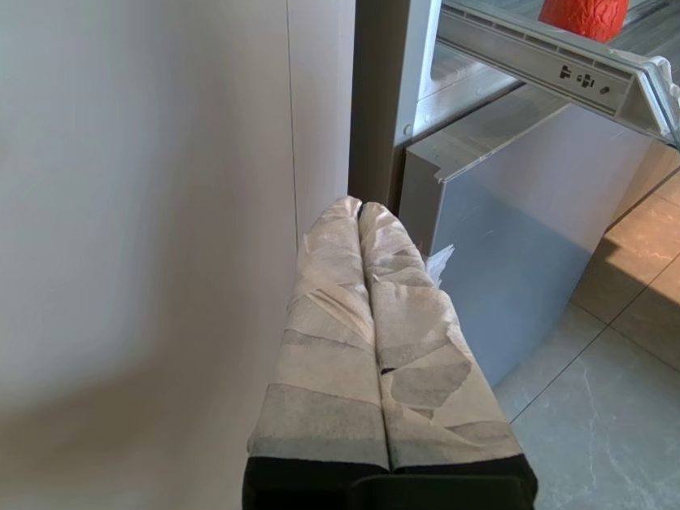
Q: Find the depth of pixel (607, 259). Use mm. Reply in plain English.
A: The distance between the lens and pixel (607, 259) is 1477 millimeters.
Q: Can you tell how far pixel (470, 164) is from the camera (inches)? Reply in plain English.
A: The distance between the lens and pixel (470, 164) is 19.5 inches.
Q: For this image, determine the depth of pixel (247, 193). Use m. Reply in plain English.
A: From the lens, pixel (247, 193) is about 0.420 meters away.
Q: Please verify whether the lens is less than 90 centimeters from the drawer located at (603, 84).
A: yes
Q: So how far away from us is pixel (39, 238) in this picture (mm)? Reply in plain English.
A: The camera sees pixel (39, 238) at a depth of 311 millimeters.
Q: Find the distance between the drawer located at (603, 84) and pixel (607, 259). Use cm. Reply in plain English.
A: The distance from the drawer located at (603, 84) to pixel (607, 259) is 119.4 centimeters.
